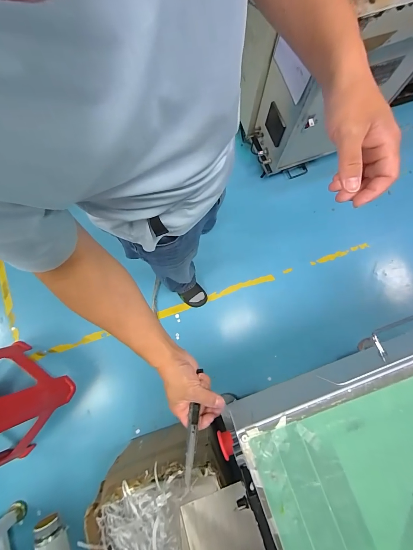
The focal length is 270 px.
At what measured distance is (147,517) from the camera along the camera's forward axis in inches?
31.44

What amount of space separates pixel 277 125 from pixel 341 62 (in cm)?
97.5

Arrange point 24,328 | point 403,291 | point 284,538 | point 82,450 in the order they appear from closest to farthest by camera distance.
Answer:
point 284,538, point 82,450, point 24,328, point 403,291

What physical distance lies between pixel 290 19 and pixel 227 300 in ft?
5.316

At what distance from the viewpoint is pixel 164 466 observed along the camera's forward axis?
2.606 feet

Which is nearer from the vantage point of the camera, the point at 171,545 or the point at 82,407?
the point at 171,545

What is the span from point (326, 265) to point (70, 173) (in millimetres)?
1686

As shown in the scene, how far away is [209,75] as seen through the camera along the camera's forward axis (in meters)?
0.262

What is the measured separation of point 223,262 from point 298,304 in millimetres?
545

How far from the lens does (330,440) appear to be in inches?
12.78

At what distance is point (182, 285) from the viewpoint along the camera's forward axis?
1.227m

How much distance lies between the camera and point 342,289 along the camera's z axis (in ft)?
5.188

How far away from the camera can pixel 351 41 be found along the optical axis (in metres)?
0.265

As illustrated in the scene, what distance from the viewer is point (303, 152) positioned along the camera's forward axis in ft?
4.030

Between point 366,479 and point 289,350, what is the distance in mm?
1325

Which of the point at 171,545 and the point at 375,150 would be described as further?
the point at 171,545

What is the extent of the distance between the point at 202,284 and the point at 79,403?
0.825 metres

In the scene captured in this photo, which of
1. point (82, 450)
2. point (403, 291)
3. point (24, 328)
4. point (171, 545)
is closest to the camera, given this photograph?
point (171, 545)

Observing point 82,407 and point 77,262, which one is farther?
point 82,407

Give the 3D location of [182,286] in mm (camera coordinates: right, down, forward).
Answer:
(-110, 54, 1241)

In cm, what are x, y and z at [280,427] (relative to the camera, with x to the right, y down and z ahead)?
(8.9, 18.4, 32.7)

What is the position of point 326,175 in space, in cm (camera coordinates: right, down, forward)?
(68.4, -56.4, 154.3)

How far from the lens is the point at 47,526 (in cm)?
69.5
